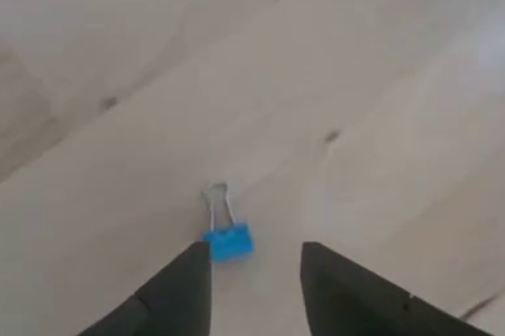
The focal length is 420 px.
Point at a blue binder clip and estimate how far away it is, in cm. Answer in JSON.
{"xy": [230, 240], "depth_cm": 13.4}
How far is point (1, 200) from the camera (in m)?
0.121
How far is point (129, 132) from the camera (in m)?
0.128
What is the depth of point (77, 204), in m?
0.126
